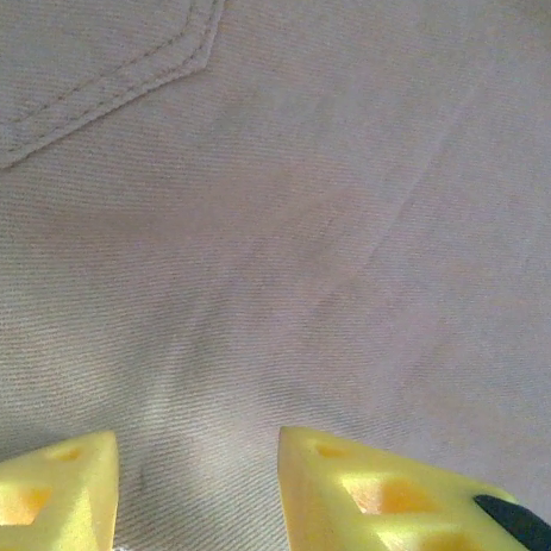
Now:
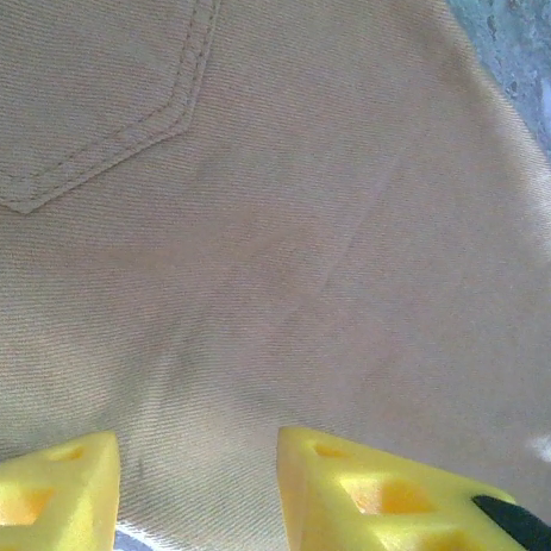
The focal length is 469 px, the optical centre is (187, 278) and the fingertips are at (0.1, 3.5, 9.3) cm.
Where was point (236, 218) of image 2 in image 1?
[264, 178]
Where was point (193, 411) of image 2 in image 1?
[208, 409]
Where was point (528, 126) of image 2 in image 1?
out of view
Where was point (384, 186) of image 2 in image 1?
[444, 143]
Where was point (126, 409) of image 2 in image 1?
[127, 408]
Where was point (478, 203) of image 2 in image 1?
out of view
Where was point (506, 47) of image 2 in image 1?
out of view
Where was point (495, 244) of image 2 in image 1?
out of view
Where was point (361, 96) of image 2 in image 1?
[419, 32]
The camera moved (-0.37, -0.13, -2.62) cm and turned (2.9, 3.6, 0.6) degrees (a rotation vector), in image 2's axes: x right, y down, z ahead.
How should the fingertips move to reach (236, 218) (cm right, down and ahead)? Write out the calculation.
Match in image 1: (264, 178)
Lens distortion: small
Without the rotation = (264, 178) rotated by (-2.9, -3.6, -0.6) degrees = (233, 203)
Disparity in y = 203 − 218 = -15 px
Pixels from centre = 203 − 278 = -75 px
Depth = (focal length × move down − pixels from centre × move ahead) / disparity = (469 × (-0.13) − (-75) × (-2.62)) / (-15) = (-60.97 − 196.5) / (-15) = -257.47 / (-15) = 17.2 cm
Right of the camera = (x − centre x) × depth / focal length = (236 − 187) × 17.2 / 469 = 1.8 cm
Down from the camera = (y − centre y) × depth / focal length = (218 − 278) × 17.2 / 469 = -2.2 cm
Offset = (right, down, depth) − fingertips = (1.8, -2.2, 17.2) − (0.1, 3.5, 9.3) = (1.7, -5.7, 7.9) cm
Is that point where the fingertips would close? no
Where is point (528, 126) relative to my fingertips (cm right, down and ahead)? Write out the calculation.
Match in image 1: out of view, so can't triangulate
Estimated depth ≈ 24.8 cm
Right of the camera ≈ 18.3 cm
Down from the camera ≈ -8.1 cm
Offset = (right, down, depth) − fingertips = (18.3, -8.1, 24.8) − (0.1, 3.5, 9.3) = (18.2, -11.6, 15.5) cm
Is that point where the fingertips would close? no
